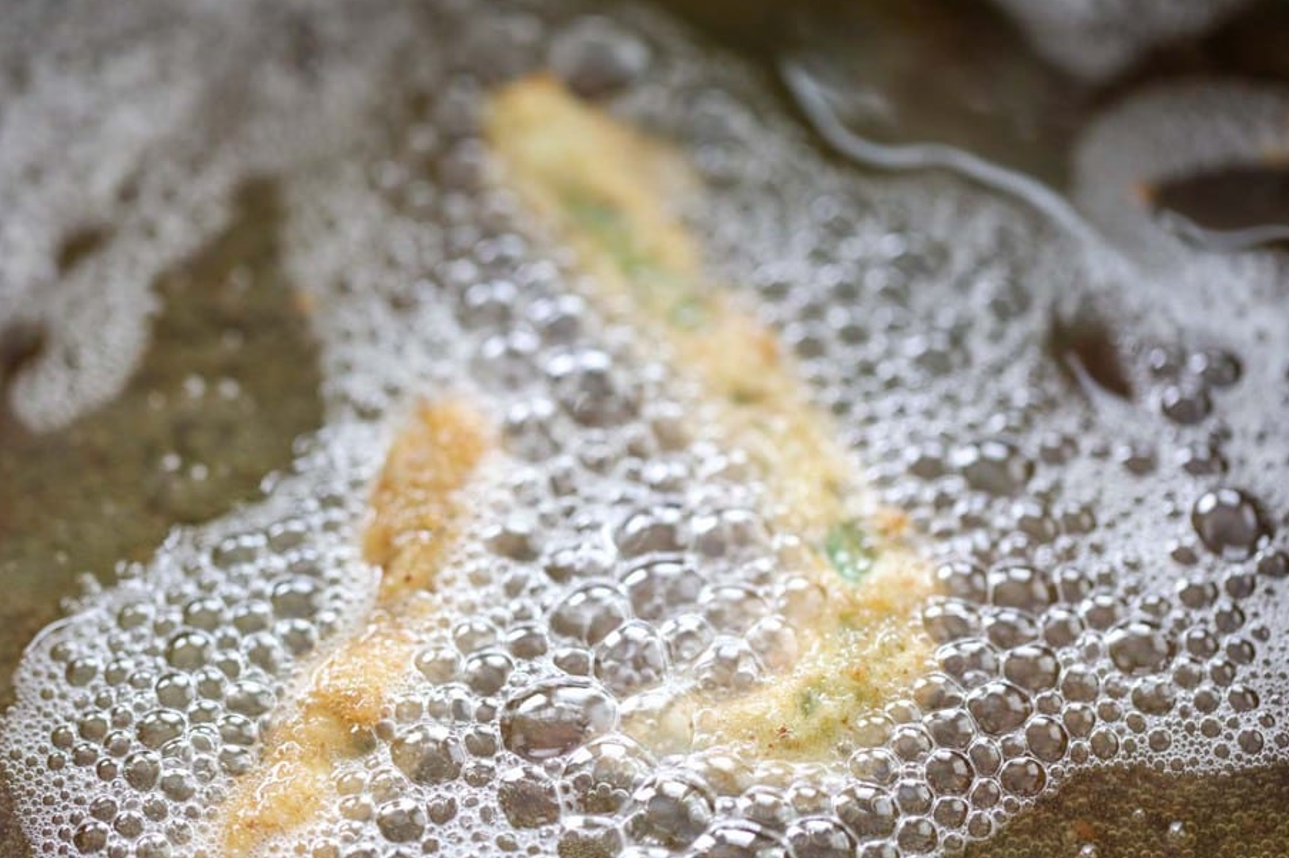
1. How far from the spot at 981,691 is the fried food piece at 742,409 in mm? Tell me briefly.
41 mm or so.
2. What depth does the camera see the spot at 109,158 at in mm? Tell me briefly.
323 mm or so.
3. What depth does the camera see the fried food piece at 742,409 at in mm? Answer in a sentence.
The fried food piece at 742,409 sits about 299 mm away.
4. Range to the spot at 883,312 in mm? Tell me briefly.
Estimated at 309 mm.
